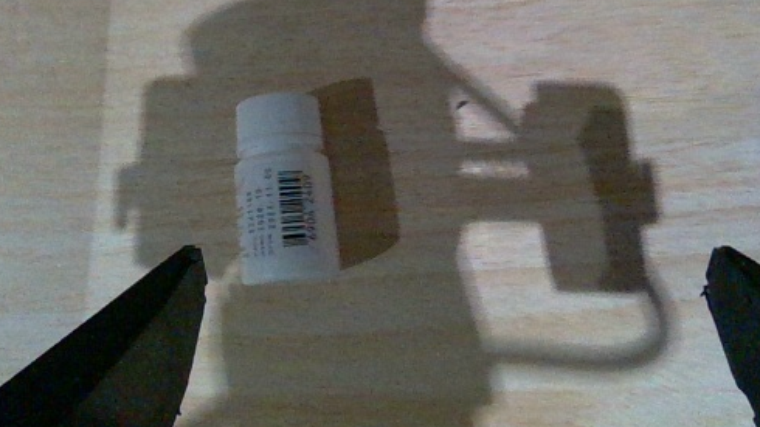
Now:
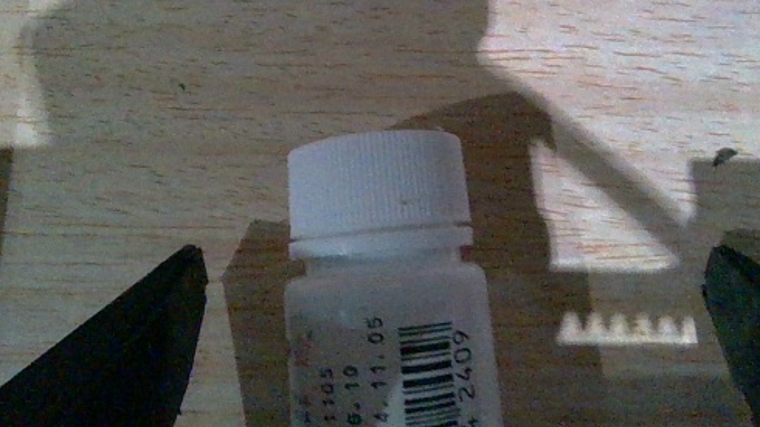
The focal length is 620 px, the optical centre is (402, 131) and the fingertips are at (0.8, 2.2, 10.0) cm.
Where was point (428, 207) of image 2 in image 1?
[293, 125]
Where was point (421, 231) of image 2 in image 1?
[289, 135]
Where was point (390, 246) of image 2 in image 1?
[275, 142]
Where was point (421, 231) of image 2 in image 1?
[289, 135]
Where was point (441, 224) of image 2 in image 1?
[299, 133]
